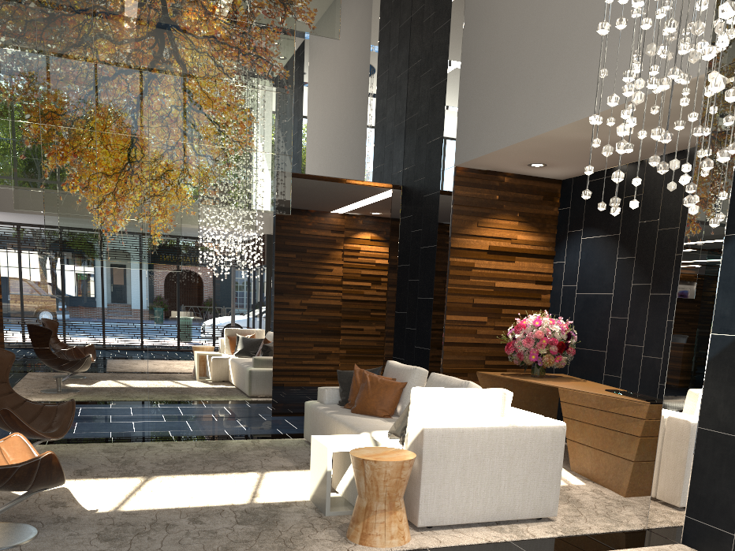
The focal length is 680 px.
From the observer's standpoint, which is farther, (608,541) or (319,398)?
(319,398)

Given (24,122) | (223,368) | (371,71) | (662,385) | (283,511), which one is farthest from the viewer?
(371,71)

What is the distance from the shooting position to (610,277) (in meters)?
6.83

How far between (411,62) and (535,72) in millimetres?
2778

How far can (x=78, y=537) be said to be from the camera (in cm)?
360

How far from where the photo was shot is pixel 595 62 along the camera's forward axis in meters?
5.37

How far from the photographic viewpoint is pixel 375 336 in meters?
11.6

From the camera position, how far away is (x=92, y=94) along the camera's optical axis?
6.63 m

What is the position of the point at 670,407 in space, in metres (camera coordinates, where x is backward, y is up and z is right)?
(-4.20, -0.81, 1.91)

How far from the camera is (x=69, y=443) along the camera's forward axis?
605 centimetres

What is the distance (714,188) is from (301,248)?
25.3ft

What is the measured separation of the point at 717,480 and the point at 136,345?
19.4ft

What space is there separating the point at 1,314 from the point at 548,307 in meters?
7.42

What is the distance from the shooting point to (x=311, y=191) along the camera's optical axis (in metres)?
9.49

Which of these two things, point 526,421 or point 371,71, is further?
point 371,71

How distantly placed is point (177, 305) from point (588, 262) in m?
4.43

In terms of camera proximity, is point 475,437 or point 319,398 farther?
point 319,398

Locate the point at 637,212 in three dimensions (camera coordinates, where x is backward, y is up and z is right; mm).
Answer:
(-6603, 562, 2508)

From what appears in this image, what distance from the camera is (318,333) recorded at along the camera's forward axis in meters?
11.3

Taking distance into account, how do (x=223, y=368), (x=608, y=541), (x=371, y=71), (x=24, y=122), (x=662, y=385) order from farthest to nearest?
(x=371, y=71) > (x=223, y=368) > (x=24, y=122) > (x=662, y=385) > (x=608, y=541)

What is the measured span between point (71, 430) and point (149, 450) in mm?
1300

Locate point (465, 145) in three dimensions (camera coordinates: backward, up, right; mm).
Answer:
(-7170, 1235, 968)

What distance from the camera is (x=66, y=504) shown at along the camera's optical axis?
13.8ft
